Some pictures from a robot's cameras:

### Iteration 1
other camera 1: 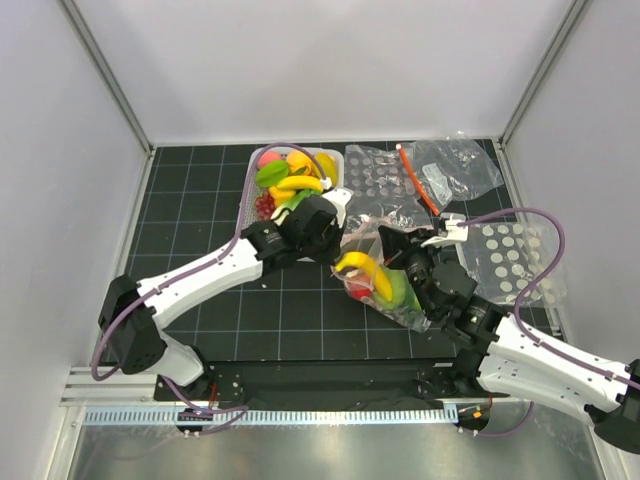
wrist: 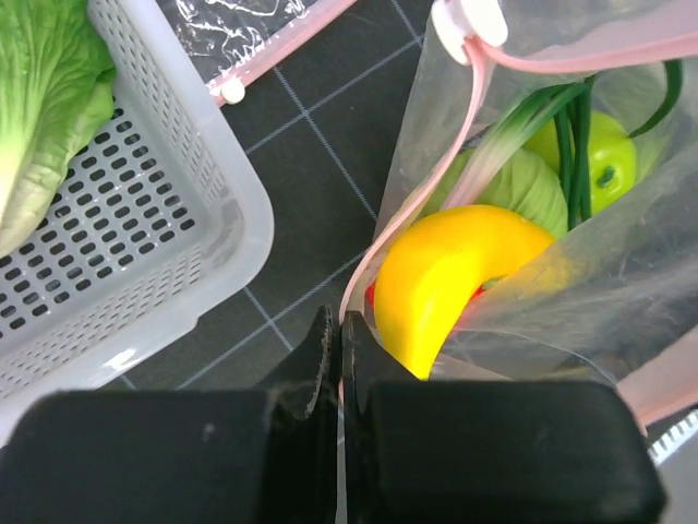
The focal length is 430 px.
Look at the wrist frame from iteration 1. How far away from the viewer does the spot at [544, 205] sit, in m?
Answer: 0.225

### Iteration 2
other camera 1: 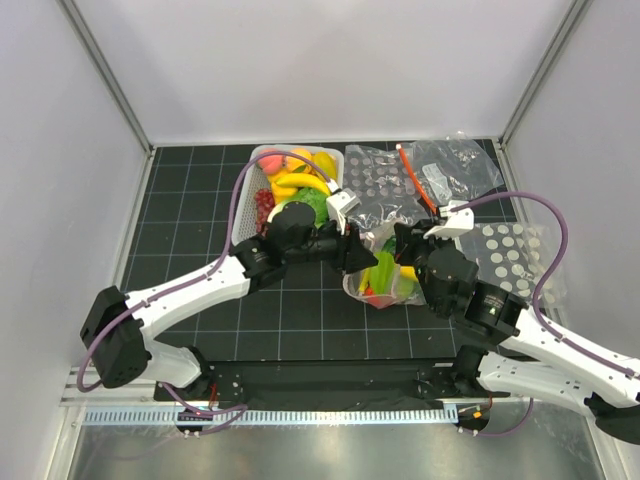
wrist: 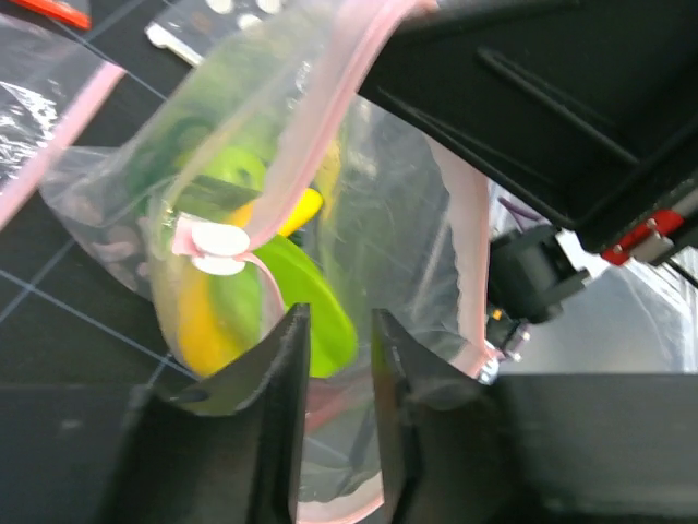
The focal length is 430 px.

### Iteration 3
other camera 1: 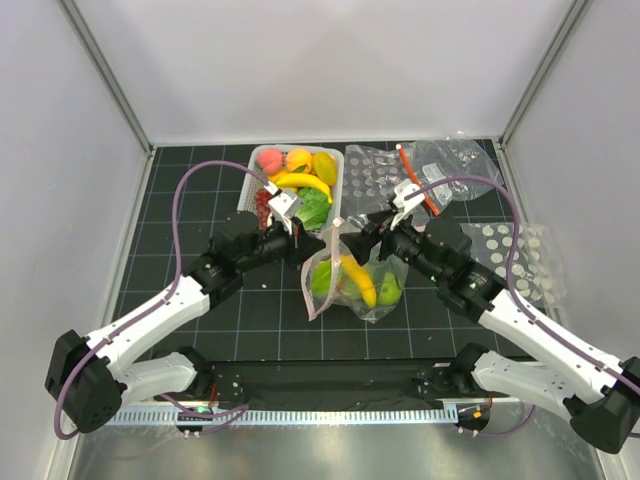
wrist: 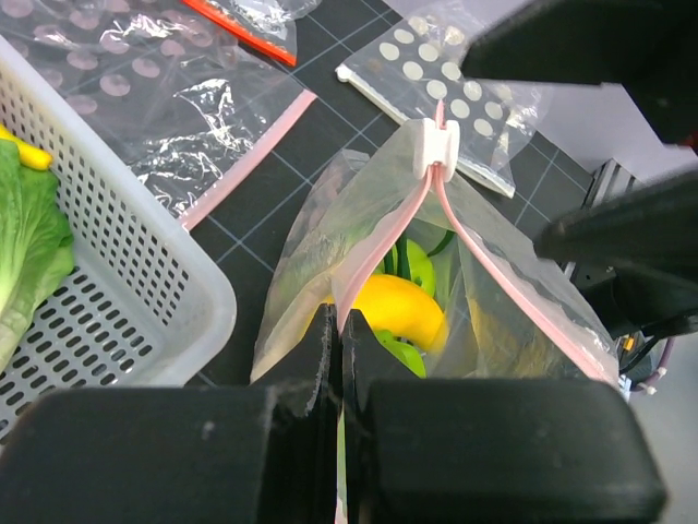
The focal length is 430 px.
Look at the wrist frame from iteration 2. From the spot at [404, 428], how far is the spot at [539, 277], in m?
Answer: 0.345
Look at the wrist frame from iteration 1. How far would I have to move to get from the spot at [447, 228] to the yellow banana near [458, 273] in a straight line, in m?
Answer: 0.021
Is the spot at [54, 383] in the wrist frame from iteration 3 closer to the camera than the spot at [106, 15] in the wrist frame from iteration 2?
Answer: Yes.
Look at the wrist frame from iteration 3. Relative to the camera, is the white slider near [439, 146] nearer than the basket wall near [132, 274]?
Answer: Yes.
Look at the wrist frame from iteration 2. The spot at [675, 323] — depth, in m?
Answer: 0.737
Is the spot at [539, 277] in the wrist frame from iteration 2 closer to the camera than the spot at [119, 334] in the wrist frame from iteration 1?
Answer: No.
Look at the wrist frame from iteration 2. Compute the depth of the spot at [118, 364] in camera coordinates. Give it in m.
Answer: 0.317
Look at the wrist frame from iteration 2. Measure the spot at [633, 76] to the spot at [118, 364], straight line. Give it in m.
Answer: 0.345
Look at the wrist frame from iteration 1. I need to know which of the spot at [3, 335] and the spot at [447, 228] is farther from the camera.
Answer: spot at [3, 335]
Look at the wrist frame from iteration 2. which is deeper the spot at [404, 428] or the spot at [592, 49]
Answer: spot at [592, 49]
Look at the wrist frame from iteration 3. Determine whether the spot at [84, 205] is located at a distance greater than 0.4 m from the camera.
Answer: No.
